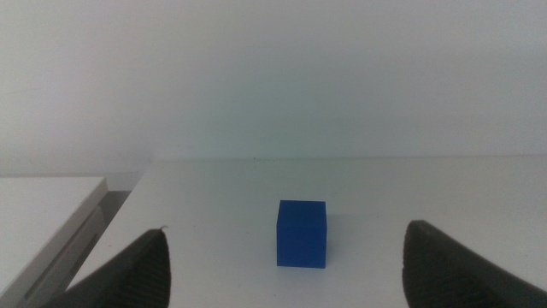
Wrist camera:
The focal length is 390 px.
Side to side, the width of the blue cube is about 5.0 cm.
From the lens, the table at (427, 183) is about 56.4 cm away.
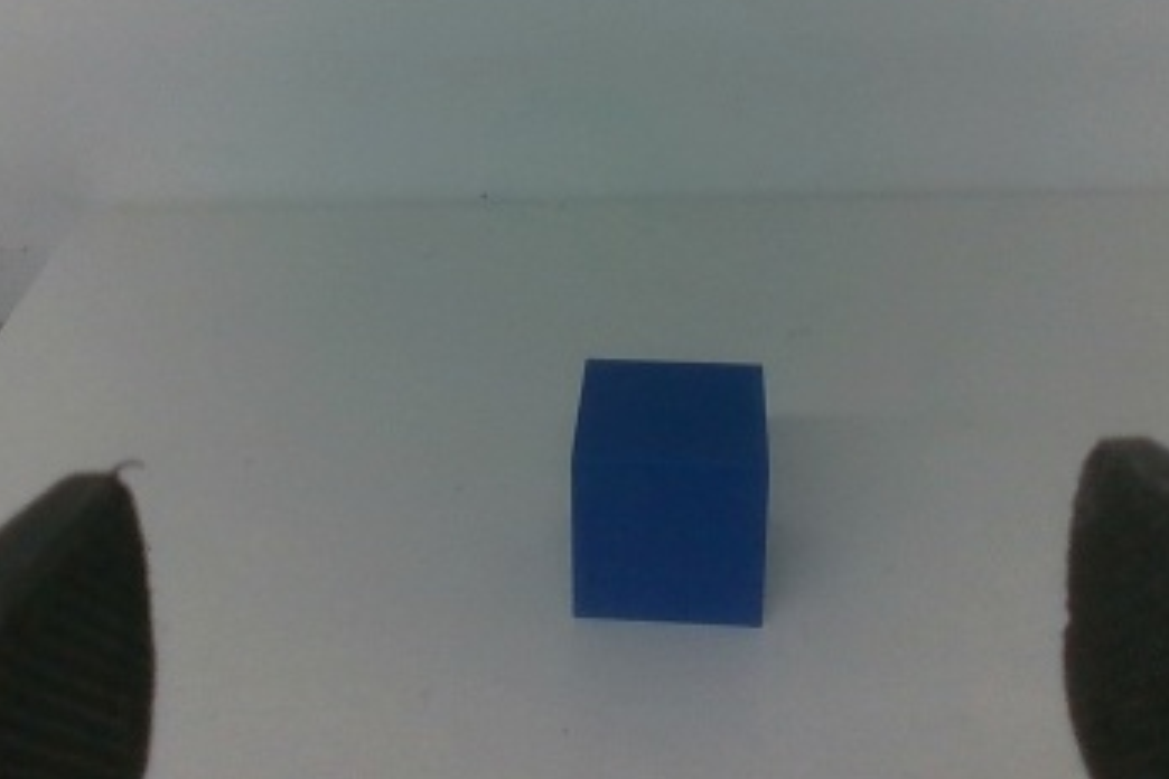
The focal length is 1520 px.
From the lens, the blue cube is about 38.4 cm away.
